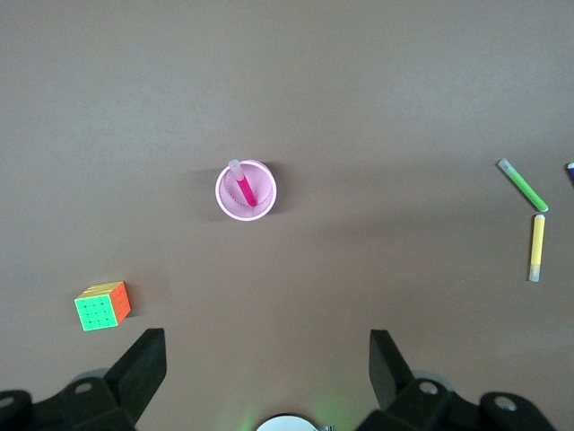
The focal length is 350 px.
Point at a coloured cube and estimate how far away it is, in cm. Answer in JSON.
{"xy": [102, 305], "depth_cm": 58.6}
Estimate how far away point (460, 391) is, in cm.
72.1
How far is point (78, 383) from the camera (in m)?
0.104
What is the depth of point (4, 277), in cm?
62.6
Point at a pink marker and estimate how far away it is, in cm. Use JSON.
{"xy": [234, 165], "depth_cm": 49.8}
